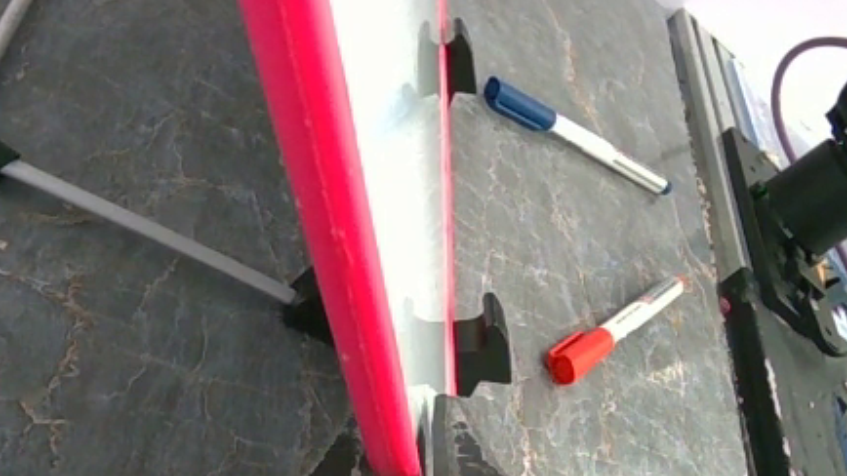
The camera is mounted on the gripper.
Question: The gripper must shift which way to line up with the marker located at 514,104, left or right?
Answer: Right

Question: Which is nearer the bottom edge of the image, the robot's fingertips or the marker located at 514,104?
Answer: The robot's fingertips

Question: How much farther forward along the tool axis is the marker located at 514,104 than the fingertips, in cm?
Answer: 25.7 cm

